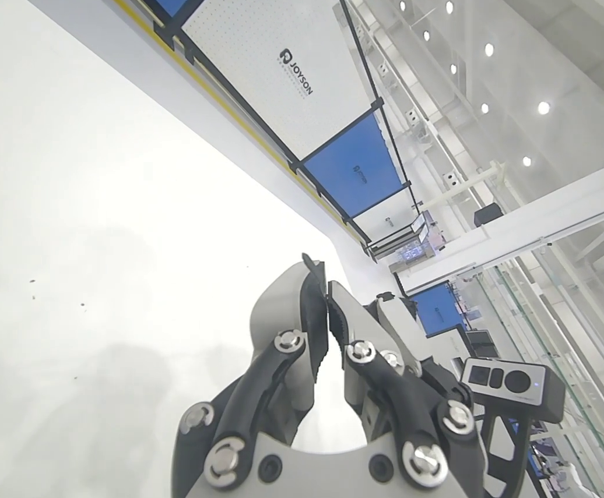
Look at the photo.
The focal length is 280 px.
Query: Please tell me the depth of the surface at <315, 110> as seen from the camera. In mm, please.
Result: 2345mm
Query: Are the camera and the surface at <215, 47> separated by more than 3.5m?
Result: No
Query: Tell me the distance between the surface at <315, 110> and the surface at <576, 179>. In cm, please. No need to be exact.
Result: 404cm
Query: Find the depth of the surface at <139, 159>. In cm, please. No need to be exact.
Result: 31cm
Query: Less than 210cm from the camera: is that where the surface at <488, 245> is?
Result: No
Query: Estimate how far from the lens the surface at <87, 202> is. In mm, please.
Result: 239mm
